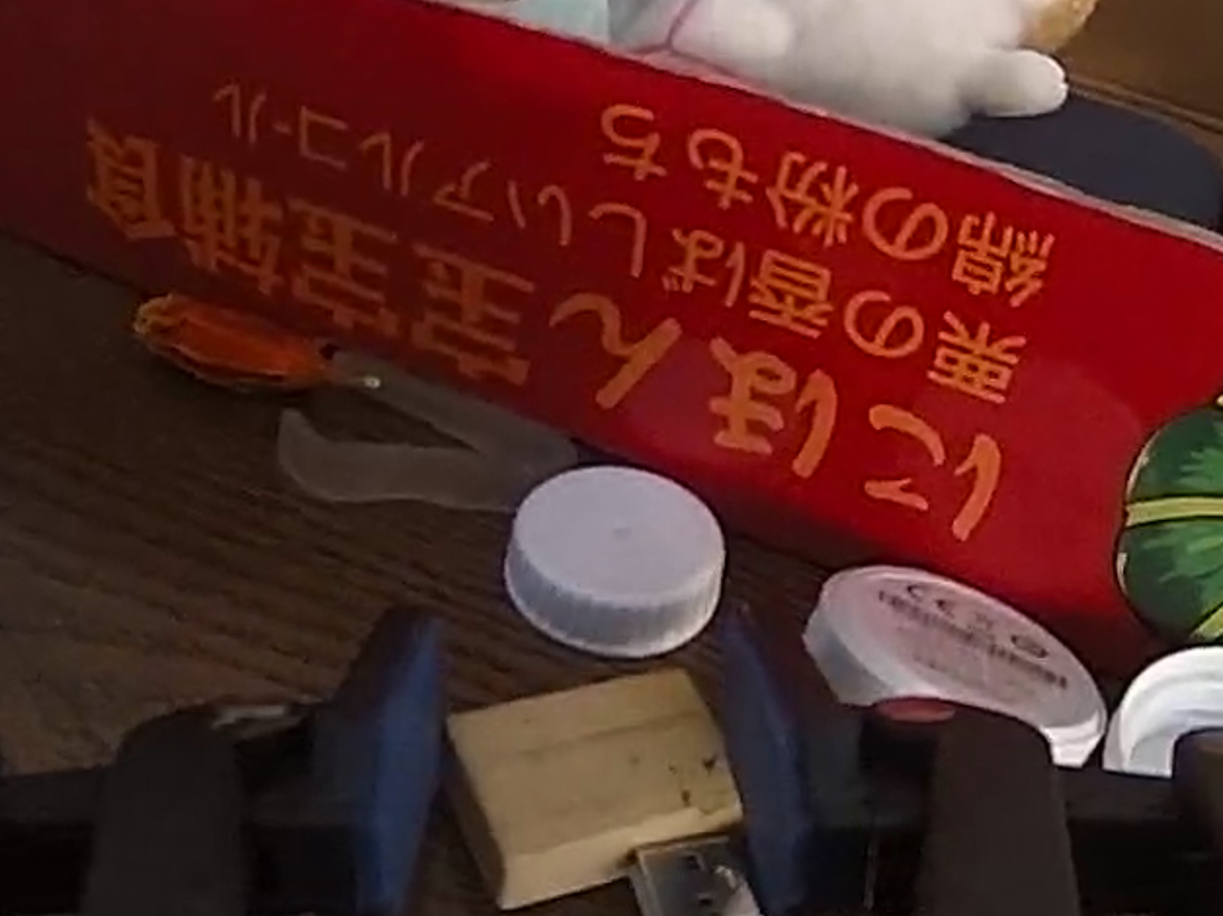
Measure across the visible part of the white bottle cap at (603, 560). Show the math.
Actual size ≈ 2.9 cm
Edge pixels: (509, 544), (721, 580)
Size in the image = √((721 − 509)² + (580 − 544)²) = 215 px
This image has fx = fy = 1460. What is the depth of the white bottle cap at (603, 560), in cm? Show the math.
Depth = focal length × actual size / size in the image = 1460 × 2.9 / 215 = 19.7 cm
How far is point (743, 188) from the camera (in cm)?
18.0
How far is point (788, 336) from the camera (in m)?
0.19
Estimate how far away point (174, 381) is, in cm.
22.9
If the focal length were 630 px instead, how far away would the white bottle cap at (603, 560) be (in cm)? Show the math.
Depth = focal length × actual size / size in the image = 630 × 2.9 / 215 = 8.5 cm
